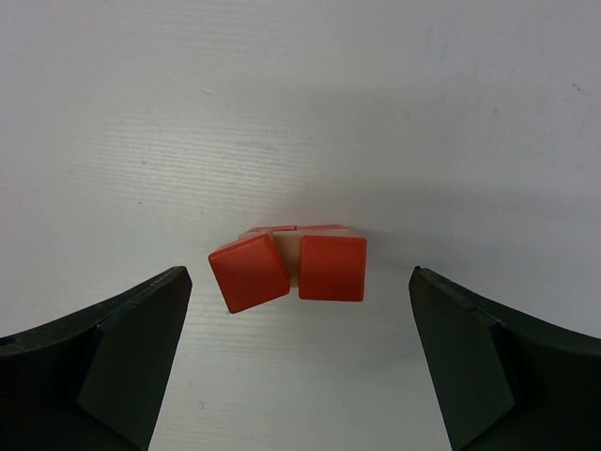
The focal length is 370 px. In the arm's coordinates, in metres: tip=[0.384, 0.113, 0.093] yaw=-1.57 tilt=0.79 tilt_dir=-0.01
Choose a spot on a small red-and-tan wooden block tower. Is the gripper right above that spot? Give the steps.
Small red-and-tan wooden block tower: at (286, 266)
Spot straight below the gripper: (297, 268)
Error right in the picture ≈ -0.004 m
Error up in the picture ≈ 0.000 m
Picture right, in the arm's axes = (cos(yaw), sin(yaw)) = (cos(-1.57), sin(-1.57)) = (0.001, -1.000)
Picture up, in the arm's axes = (-sin(yaw), cos(yaw)) = (1.000, 0.001)
Move = error right × picture right + error up × picture up = -0.004 × (0.001, -1.000) + 0.000 × (1.000, 0.001) = (0.000, 0.004) m
Goal = tip + move = (0.384, 0.113) + (0.000, 0.004) = (0.384, 0.117) m
Distance to move = √(0.000² + 0.004²) = 0.004 m
Lined up (within 0.02 m)? 0.004 < 0.02, so yes
